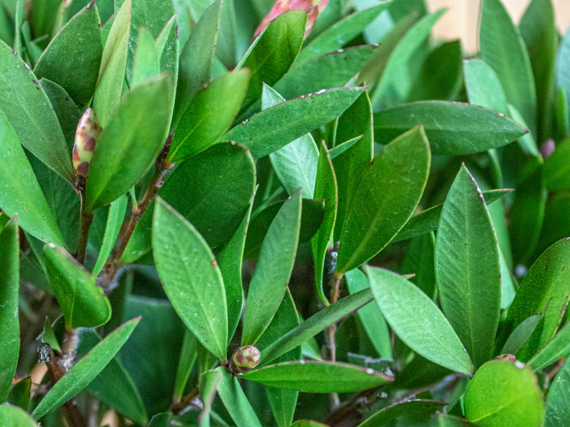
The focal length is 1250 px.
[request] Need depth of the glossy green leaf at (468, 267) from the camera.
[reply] 35.5 cm
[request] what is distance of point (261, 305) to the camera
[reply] 34.6 cm
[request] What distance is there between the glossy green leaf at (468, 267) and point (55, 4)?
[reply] 17.9 cm
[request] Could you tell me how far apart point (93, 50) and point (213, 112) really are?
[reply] 4.4 cm
